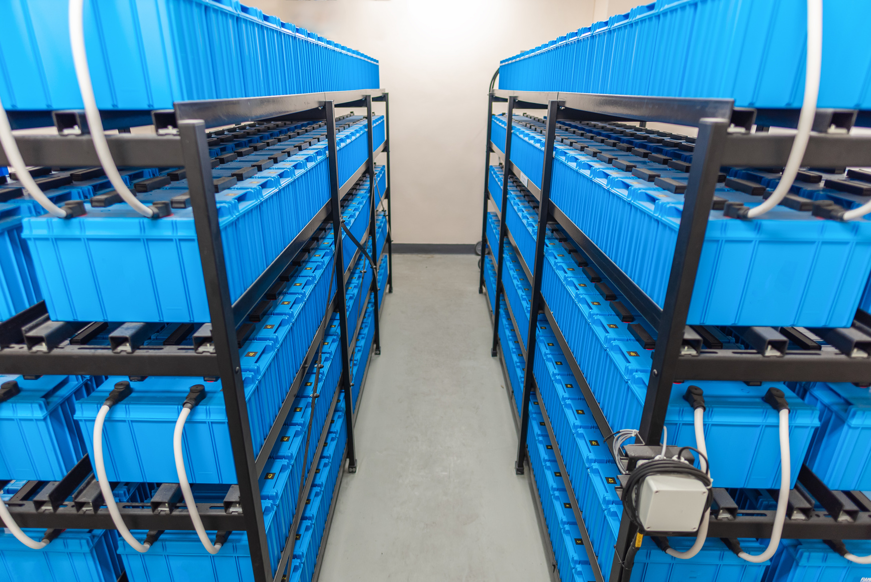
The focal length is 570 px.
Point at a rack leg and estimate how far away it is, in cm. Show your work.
Pixel: (339, 285)
Endpoints: (329, 103), (352, 471)
Apparent span = √((352 − 329)² + (471 − 103)²) = 369 px
Real span ≈ 159.9 cm
Depth = focal length × real span ÷ apparent span = 570 × 159.9 ÷ 369 = 247.0 cm
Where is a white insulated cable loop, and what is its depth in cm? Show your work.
Pixel: (780, 496)
Endpoints: (766, 560), (788, 410)
Apparent span = √((788 − 766)² + (560 − 410)²) = 152 px
Real span ≈ 35.0 cm
Depth = focal length × real span ÷ apparent span = 570 × 35.0 ÷ 152 = 131.2 cm
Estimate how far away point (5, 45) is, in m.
1.158
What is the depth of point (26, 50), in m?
1.159
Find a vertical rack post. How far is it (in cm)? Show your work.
Pixel: (536, 278)
Endpoints: (520, 474), (551, 100)
Apparent span = √((551 − 520)² + (474 − 100)²) = 375 px
Real span ≈ 158.1 cm
Depth = focal length × real span ÷ apparent span = 570 × 158.1 ÷ 375 = 240.3 cm
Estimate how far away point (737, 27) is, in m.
1.105
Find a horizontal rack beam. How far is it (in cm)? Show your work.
Pixel: (128, 515)
Endpoints: (10, 511), (245, 520)
Apparent span = √((245 − 10)² + (520 − 511)²) = 235 px
Real span ≈ 61.0 cm
Depth = focal length × real span ÷ apparent span = 570 × 61.0 ÷ 235 = 148.0 cm
